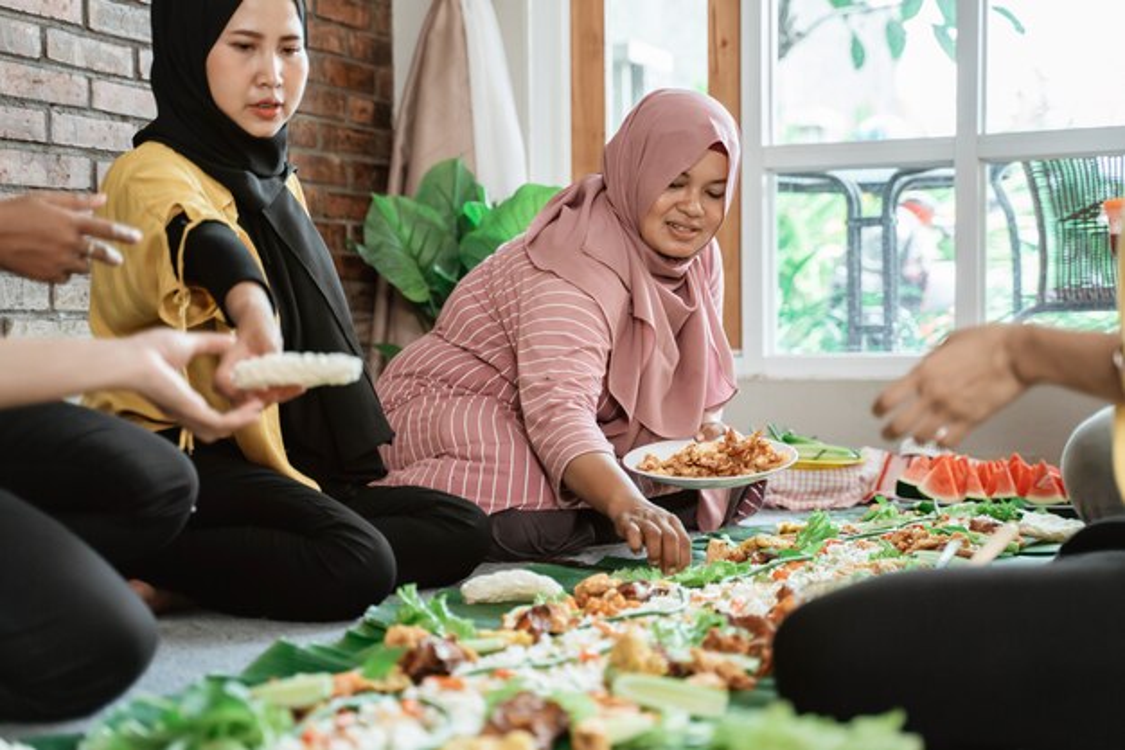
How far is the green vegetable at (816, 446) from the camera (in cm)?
359.7
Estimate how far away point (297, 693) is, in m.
1.36
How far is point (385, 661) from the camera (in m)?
1.49
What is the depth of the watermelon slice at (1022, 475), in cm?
326.4
